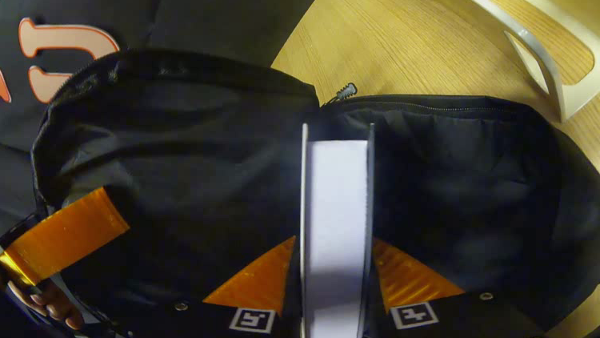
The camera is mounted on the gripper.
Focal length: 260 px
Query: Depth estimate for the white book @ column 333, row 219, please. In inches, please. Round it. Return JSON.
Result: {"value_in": 5}
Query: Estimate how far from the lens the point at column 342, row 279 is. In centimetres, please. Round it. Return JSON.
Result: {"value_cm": 11}
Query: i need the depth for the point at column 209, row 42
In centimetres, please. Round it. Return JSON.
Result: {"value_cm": 48}
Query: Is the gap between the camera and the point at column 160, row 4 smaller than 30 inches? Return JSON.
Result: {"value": true}
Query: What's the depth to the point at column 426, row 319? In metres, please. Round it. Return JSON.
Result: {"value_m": 0.06}
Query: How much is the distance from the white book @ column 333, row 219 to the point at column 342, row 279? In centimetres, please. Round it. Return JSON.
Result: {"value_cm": 4}
